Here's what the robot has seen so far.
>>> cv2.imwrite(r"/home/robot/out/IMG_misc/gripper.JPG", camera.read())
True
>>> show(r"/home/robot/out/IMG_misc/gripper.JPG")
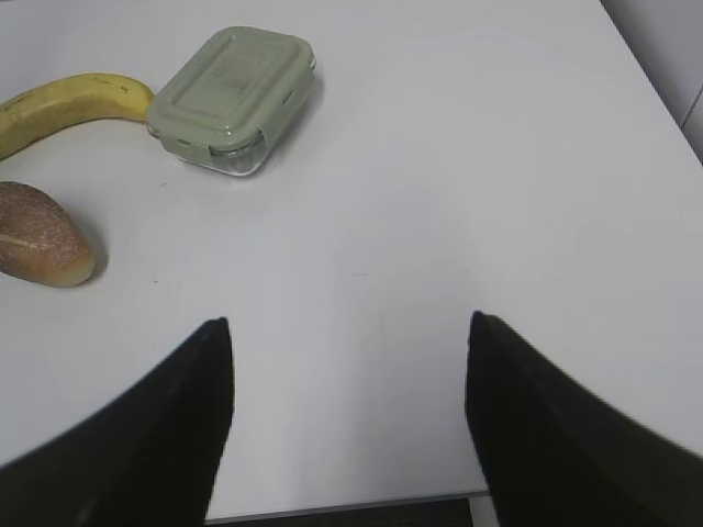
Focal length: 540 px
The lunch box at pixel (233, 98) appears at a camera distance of forty-three centimetres.
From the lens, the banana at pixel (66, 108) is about forty-nine centimetres away.
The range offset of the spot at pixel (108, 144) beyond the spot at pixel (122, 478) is forty-three centimetres.
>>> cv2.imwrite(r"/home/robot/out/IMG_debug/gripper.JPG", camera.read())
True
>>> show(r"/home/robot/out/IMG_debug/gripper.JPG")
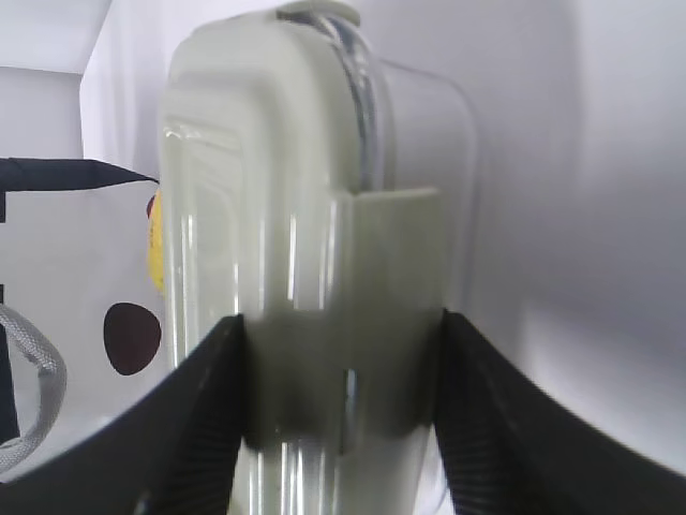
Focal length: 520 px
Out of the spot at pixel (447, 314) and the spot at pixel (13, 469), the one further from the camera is the spot at pixel (13, 469).
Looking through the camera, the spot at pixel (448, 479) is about ten centimetres away.
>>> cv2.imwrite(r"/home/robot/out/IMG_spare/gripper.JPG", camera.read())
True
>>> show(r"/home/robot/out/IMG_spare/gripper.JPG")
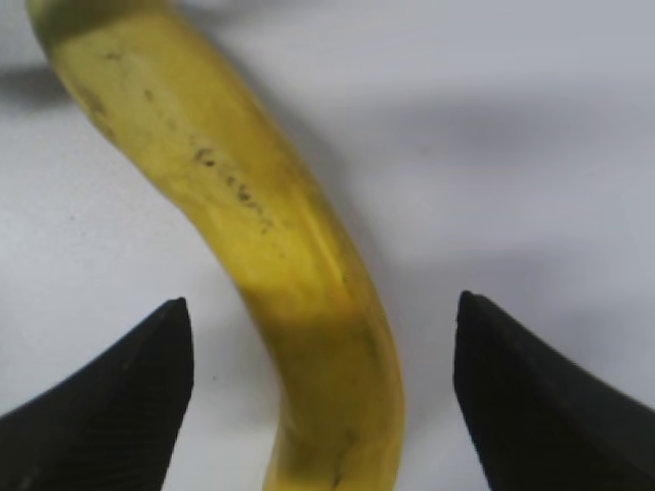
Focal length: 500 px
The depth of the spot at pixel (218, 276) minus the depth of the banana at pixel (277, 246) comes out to four centimetres.
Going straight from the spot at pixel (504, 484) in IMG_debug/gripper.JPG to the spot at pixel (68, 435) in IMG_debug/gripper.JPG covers thirty-six centimetres.
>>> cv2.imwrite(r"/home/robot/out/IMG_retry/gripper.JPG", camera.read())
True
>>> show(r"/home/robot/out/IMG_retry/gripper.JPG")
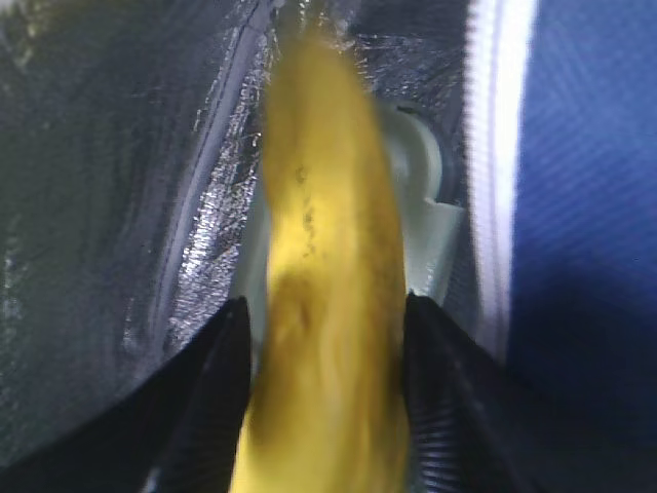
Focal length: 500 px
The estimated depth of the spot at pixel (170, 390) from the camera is eight centimetres.
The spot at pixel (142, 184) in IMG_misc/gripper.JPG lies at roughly forty-six centimetres from the camera.
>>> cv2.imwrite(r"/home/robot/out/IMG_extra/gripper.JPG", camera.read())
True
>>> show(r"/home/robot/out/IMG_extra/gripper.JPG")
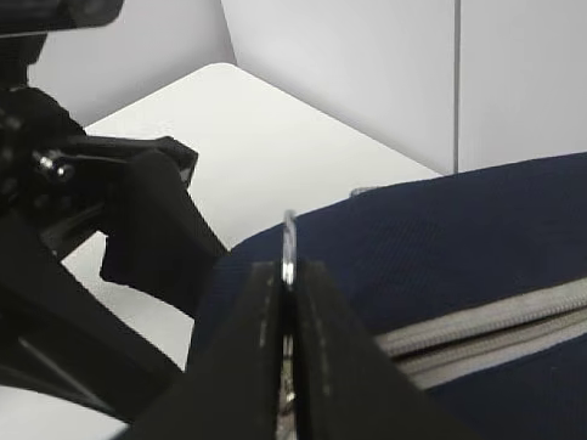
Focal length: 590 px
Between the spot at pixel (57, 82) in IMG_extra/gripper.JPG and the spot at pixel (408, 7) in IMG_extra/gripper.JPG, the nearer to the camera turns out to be the spot at pixel (408, 7) in IMG_extra/gripper.JPG.
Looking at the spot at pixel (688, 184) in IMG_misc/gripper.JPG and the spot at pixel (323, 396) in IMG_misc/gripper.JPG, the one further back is the spot at pixel (688, 184) in IMG_misc/gripper.JPG.
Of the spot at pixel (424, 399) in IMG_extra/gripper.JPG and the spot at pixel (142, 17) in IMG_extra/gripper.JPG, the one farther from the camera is the spot at pixel (142, 17) in IMG_extra/gripper.JPG.
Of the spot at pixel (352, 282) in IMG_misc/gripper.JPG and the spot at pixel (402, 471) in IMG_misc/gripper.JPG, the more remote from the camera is the spot at pixel (352, 282) in IMG_misc/gripper.JPG.
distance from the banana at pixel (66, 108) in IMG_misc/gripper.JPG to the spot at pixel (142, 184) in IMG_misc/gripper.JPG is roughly eleven centimetres
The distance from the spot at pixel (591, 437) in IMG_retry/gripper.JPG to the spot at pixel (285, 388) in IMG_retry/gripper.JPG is six centimetres.
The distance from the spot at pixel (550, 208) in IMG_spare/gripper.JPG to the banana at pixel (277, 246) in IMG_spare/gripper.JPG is eleven centimetres.
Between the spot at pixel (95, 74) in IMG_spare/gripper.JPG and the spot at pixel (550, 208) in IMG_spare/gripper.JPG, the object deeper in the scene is the spot at pixel (550, 208) in IMG_spare/gripper.JPG.
